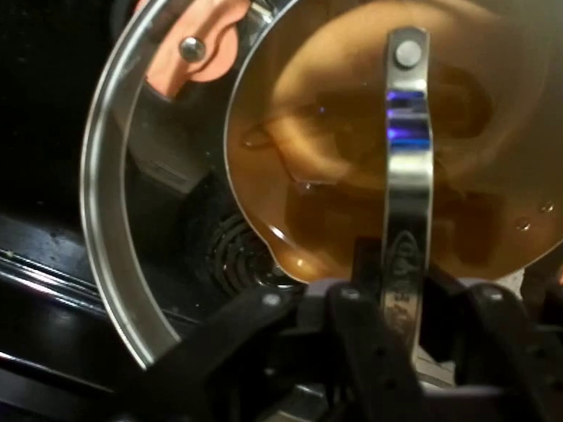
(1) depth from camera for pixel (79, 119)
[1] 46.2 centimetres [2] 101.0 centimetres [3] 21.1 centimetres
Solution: 1
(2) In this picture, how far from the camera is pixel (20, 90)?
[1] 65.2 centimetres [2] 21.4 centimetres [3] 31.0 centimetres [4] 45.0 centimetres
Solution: 4
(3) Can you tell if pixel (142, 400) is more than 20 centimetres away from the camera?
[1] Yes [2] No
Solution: 2
